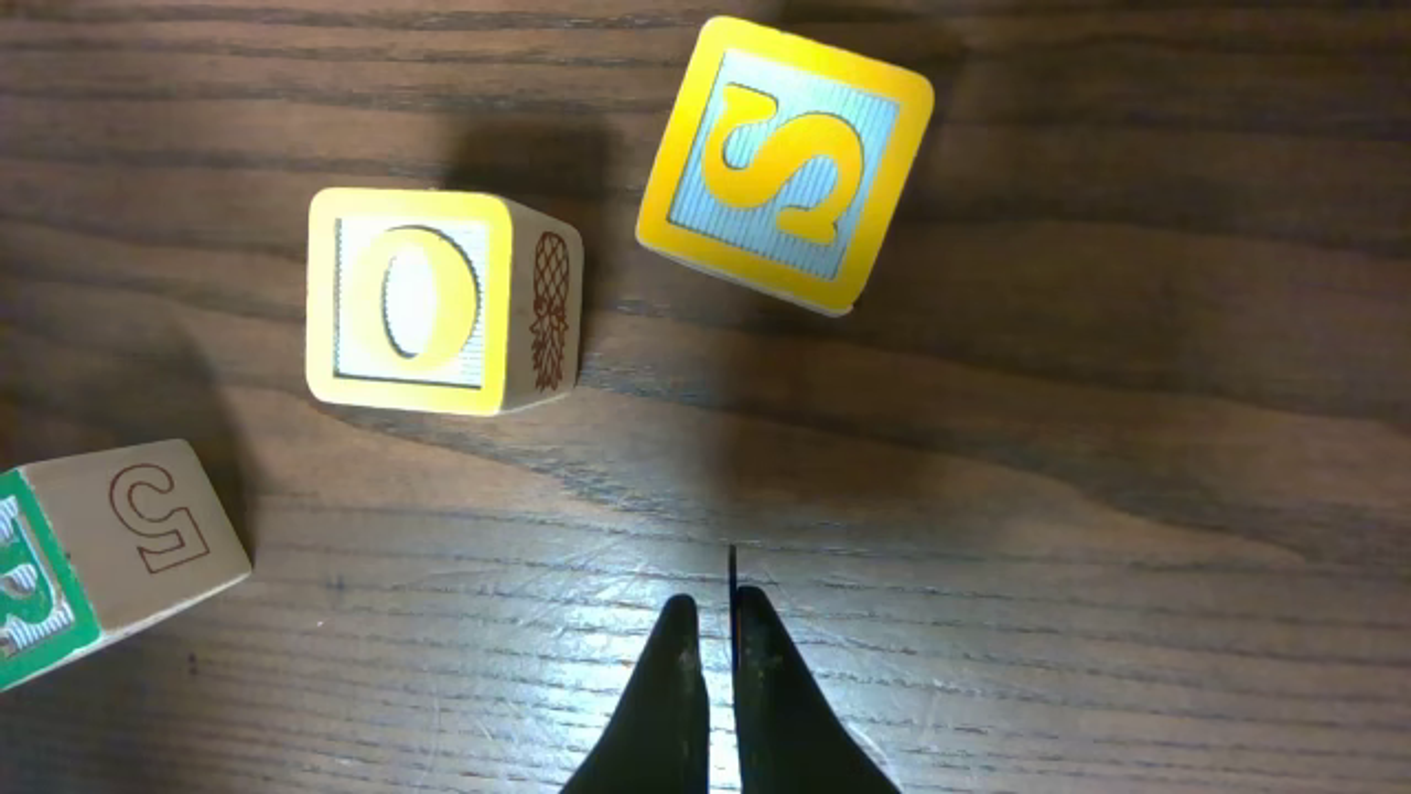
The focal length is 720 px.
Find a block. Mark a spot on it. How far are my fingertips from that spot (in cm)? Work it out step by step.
Where the fingertips would meet: pixel (697, 656), depth ~ 9.5 cm
Block: pixel (790, 142), depth ~ 8.6 cm
Ahead = object depth - fingertip depth = 8.6 - 9.5 = -0.9 cm
Right of the fingertips ~ 1.1 cm
Down from the fingertips ~ -6.5 cm
Total distance = sqrt(ahead**2 + right**2 + down**2) = sqrt((-0.9)**2 + 1.1**2 + (-6.5)**2) = 6.7 cm
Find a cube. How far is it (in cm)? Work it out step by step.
Location: (120, 543)
Edge pixels: (52, 461), (128, 633)
Apparent size = sqrt((128 - 52)**2 + (633 - 461)**2) = 188 px
Actual size ~ 3.0 cm
Distance = focal length * actual size / apparent size = 720 * 3.0 / 188 = 11.5 cm
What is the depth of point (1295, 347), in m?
0.107
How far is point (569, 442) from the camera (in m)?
0.126
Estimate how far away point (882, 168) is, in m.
0.085
